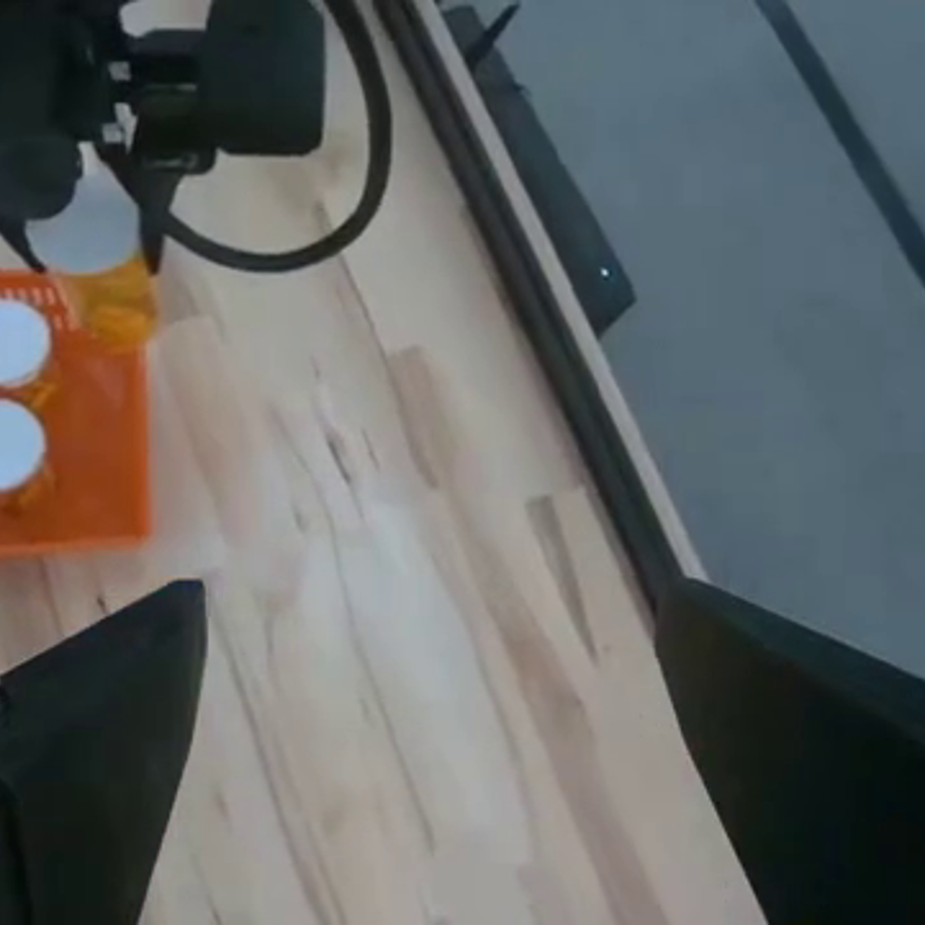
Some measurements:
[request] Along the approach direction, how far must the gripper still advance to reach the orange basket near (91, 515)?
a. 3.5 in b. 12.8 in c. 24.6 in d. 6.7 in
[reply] b.
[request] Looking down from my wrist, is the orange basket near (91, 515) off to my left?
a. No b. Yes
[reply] b.
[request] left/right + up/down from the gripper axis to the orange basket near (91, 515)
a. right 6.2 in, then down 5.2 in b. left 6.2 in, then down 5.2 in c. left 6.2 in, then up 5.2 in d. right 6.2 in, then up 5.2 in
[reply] b.
